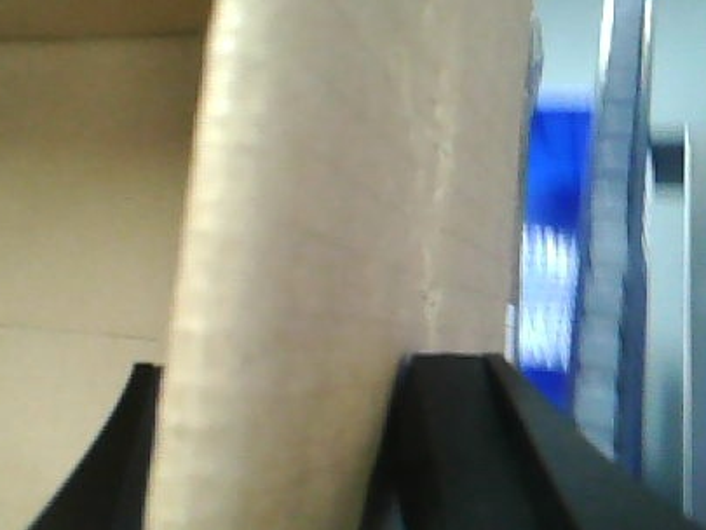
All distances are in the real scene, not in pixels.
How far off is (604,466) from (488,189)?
0.11 meters

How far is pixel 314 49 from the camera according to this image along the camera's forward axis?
8.2 centimetres

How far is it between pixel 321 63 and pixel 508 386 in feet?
0.14

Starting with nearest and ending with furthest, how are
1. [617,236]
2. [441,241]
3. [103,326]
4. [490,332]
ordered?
1. [441,241]
2. [490,332]
3. [103,326]
4. [617,236]

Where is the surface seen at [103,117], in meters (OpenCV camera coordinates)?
(-0.106, -0.062, 0.358)

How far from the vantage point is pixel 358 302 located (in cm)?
9.7

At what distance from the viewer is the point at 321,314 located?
8.5cm

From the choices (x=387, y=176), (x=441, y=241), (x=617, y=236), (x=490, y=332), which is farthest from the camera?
(x=617, y=236)

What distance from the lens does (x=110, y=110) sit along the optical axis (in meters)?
0.36

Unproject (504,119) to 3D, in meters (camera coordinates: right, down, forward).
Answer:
(0.034, -0.033, 0.195)

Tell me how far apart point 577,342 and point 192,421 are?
0.50 m

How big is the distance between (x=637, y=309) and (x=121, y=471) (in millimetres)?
525

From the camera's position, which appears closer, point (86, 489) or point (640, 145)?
point (86, 489)

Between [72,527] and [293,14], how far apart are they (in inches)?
2.01

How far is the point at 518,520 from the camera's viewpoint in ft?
0.27

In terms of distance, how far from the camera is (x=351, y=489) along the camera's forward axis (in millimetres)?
94

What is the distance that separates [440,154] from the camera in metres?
0.14

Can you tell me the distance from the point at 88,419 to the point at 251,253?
0.29 metres

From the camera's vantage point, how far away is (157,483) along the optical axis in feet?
0.22

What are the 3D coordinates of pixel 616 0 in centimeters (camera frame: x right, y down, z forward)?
(22.2, -22.3, 72.6)

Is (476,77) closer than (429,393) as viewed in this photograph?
No

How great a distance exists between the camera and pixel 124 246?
0.34 m

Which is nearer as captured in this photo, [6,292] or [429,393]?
[429,393]
